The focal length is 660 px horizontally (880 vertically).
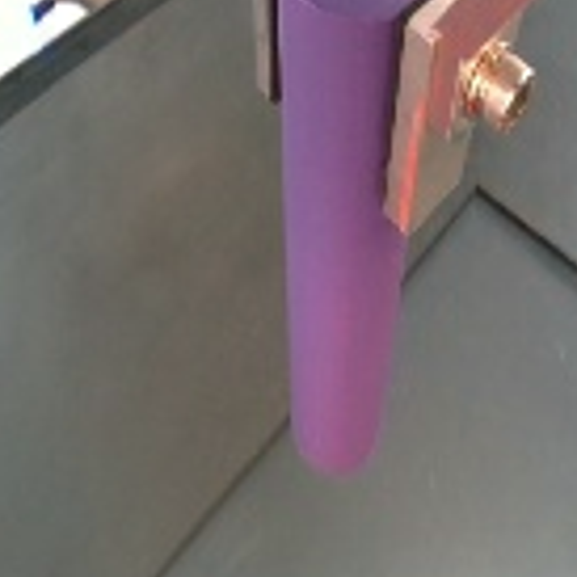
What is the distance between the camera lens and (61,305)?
0.364 metres

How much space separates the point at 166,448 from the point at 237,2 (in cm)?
21.2

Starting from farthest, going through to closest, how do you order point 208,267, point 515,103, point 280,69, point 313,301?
point 208,267
point 313,301
point 280,69
point 515,103

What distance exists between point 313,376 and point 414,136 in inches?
3.61

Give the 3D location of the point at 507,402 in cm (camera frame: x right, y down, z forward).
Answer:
(14.8, 5.7, 44.2)

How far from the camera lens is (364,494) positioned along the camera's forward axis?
1.372 feet

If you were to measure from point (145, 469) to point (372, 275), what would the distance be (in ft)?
0.842

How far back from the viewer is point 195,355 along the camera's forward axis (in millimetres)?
403

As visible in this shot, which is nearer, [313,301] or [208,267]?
[313,301]

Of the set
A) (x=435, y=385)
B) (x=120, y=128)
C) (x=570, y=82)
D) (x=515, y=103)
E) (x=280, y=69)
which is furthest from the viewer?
(x=570, y=82)

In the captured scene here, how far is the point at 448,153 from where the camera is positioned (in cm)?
13.3

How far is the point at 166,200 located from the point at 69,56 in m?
0.083

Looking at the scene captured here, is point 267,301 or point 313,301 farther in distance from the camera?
point 267,301

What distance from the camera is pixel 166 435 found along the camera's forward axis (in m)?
0.394

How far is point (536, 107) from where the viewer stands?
499mm

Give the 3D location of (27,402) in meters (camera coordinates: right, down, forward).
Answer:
(-0.138, 0.045, 0.356)

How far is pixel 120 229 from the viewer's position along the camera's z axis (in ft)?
1.244

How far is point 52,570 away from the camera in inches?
14.29

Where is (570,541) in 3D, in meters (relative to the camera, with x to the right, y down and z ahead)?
(0.171, 0.115, 0.397)

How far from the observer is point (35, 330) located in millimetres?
357

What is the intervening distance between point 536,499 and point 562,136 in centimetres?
20.8

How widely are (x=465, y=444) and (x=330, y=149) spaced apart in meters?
0.324

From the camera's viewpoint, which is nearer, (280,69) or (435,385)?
(280,69)
